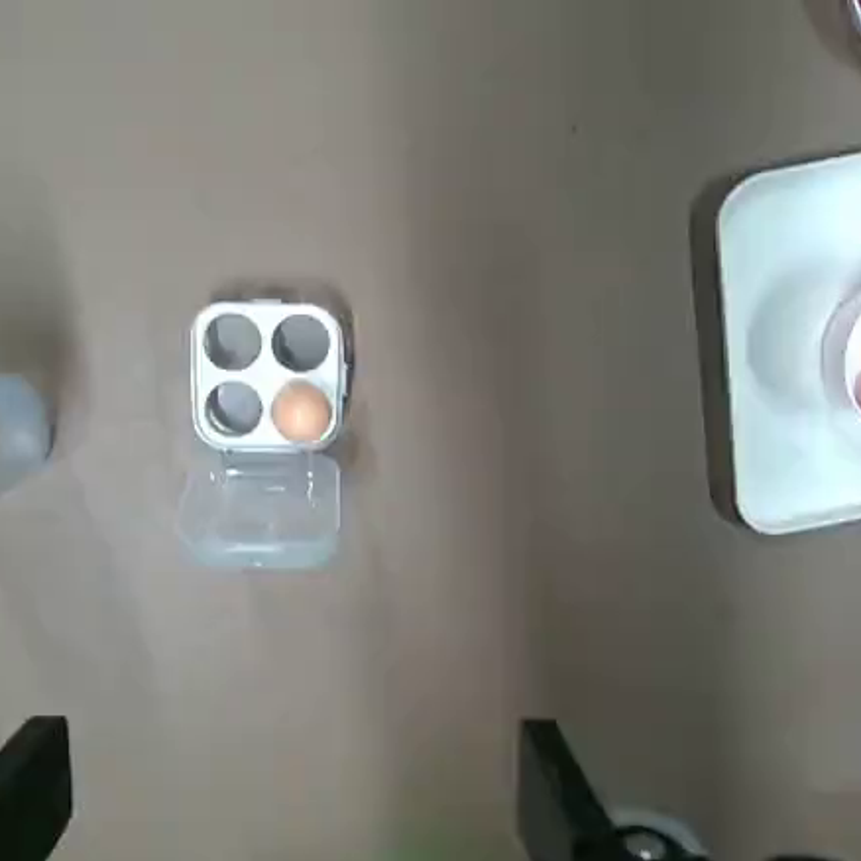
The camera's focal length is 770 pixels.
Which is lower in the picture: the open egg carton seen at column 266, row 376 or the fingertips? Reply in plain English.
The fingertips are lower in the picture.
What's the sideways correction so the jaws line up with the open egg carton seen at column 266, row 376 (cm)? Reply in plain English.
The TCP must translate sideways to align with the open egg carton seen at column 266, row 376, by 4.9 cm to the left.
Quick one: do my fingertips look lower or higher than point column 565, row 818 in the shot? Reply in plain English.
In the shot, the fingertips appear higher than point column 565, row 818.
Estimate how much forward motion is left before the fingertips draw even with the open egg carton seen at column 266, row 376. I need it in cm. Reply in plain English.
Along the gripper's pointing direction, the open egg carton seen at column 266, row 376 lies ahead of the fingertips by 38.9 cm.
